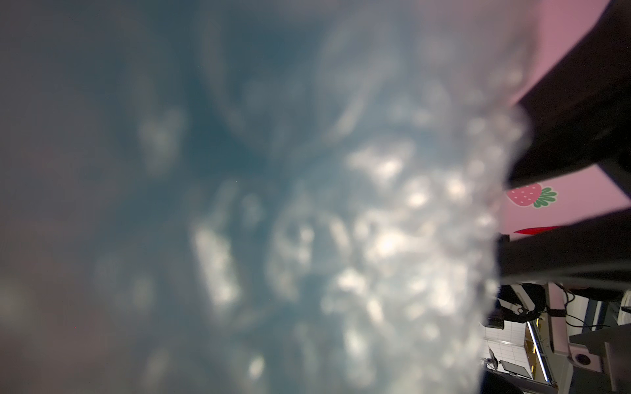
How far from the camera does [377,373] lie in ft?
0.22

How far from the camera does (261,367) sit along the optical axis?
0.07m

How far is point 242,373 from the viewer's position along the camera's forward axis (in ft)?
0.24

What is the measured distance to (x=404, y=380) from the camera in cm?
13.0

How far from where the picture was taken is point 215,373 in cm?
6.3

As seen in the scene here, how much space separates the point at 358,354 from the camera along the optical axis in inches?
3.76

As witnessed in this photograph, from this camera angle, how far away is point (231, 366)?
0.07 meters

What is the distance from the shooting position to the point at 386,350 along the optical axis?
131 millimetres
